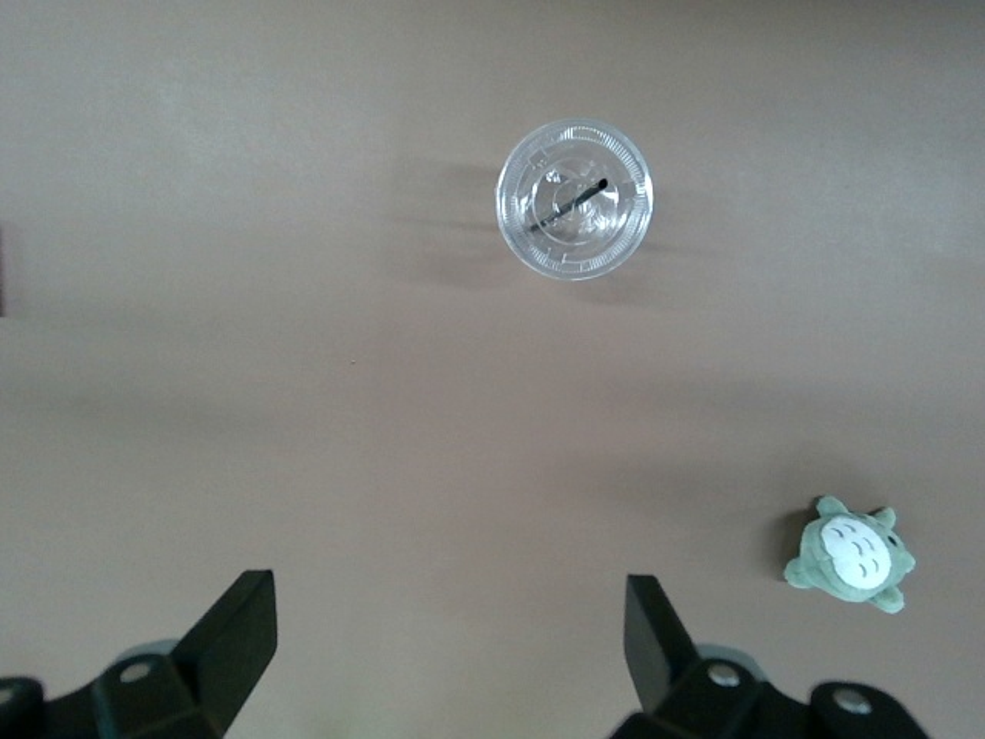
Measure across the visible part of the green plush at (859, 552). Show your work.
True span ≈ 10.5 cm
Endpoints: (802, 536), (913, 567)
Span in the image = √((913 − 802)² + (567 − 536)²) = 115 px
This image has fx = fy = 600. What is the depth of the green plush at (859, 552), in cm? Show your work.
Depth = focal length × true span / span in the image = 600 × 10.5 / 115 = 54.8 cm
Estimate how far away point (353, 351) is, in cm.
53.7
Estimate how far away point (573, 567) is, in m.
0.58
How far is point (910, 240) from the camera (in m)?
0.51
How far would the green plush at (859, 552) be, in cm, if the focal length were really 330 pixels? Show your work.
Depth = focal length × true span / span in the image = 330 × 10.5 / 115 = 30.1 cm
